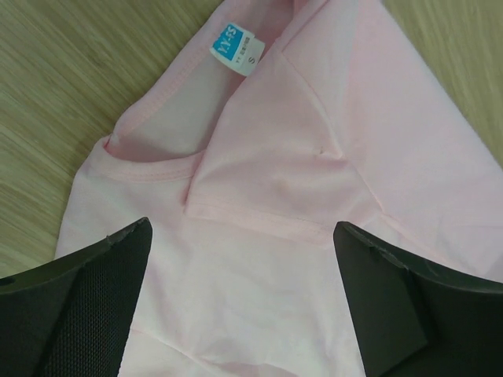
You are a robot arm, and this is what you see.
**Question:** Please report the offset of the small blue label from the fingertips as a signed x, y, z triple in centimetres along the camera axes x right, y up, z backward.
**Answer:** (-1.1, 10.9, -3.9)

